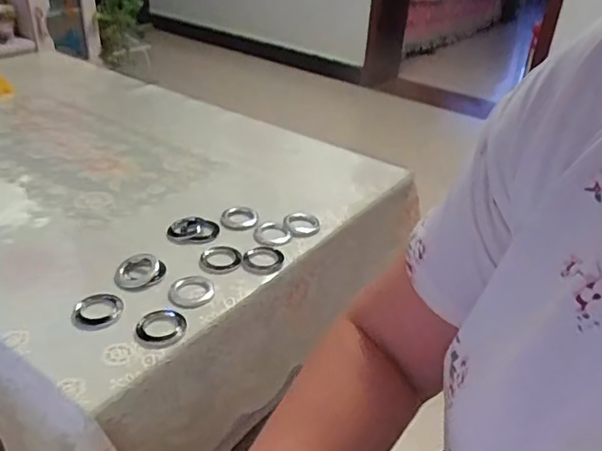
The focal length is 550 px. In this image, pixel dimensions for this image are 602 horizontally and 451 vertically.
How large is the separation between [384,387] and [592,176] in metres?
0.200

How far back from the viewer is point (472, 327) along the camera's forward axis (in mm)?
312

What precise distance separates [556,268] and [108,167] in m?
1.009

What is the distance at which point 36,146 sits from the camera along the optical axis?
1213 millimetres

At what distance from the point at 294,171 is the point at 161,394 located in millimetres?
556

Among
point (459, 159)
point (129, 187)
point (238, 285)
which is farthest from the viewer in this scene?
point (459, 159)

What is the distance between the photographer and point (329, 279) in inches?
38.38

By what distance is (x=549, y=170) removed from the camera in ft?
0.875

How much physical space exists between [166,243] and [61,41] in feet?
7.077

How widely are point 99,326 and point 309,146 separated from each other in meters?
0.611

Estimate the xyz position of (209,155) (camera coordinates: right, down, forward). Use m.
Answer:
(-0.184, -0.142, 1.118)

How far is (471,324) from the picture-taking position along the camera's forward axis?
0.315m

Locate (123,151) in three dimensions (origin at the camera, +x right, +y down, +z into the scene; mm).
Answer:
(-379, -158, 1181)

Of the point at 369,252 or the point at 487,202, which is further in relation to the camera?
the point at 369,252

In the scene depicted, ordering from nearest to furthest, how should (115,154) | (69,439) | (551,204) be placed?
1. (551,204)
2. (69,439)
3. (115,154)

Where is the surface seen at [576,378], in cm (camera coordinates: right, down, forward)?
(12.3, 6.8, 24.6)

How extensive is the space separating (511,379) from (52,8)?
95.37 inches

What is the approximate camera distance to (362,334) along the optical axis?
0.392 meters

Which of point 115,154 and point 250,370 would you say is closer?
point 250,370

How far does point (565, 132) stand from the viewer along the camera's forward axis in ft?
0.861

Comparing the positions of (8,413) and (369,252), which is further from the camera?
(369,252)

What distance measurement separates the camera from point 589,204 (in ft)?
0.814

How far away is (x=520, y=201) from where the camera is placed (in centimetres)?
28.3
